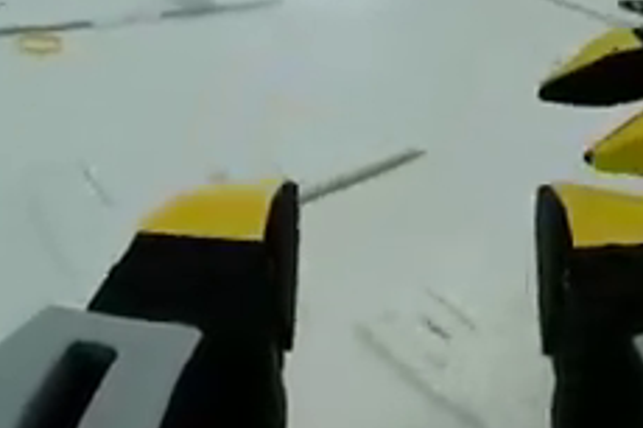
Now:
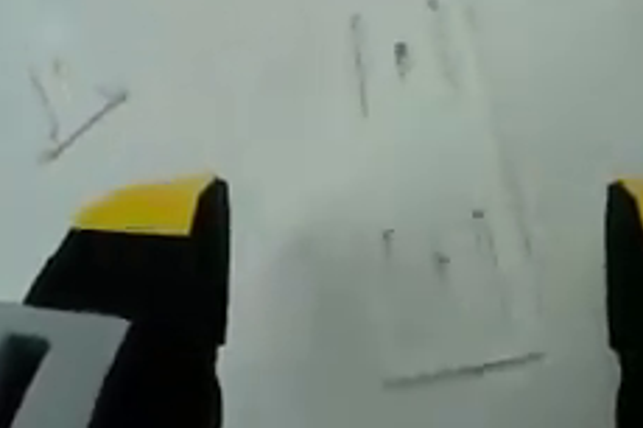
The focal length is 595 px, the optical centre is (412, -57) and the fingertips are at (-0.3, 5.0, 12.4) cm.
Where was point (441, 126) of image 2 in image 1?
[458, 381]
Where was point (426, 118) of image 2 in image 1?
[446, 374]
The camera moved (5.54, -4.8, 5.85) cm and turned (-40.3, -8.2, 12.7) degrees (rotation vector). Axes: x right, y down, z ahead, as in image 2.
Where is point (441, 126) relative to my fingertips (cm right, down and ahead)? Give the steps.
Same point in image 1: (458, 381)
Lens distortion: too large to triangulate
Depth ≈ 16.0 cm
Right of the camera ≈ 0.8 cm
Down from the camera ≈ 5.1 cm
From the fingertips = (right, down, depth) − fingertips = (0.8, 5.1, 16.0) − (-0.3, 5.0, 12.4) = (1.1, 0.1, 3.6) cm
Between the fingers? no
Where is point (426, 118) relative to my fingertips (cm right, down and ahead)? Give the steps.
Same point in image 1: (446, 374)
Lens distortion: too large to triangulate
Depth ≈ 16.2 cm
Right of the camera = (x − centre x) × depth ÷ focal length = (426 − 412) × 16.2 ÷ 595 = 0.4 cm
Down from the camera = (y − centre y) × depth ÷ focal length = (118 − (-57)) × 16.2 ÷ 595 = 4.8 cm
From the fingertips = (right, down, depth) − fingertips = (0.4, 4.8, 16.2) − (-0.3, 5.0, 12.4) = (0.7, -0.2, 3.8) cm
Between the fingers? no
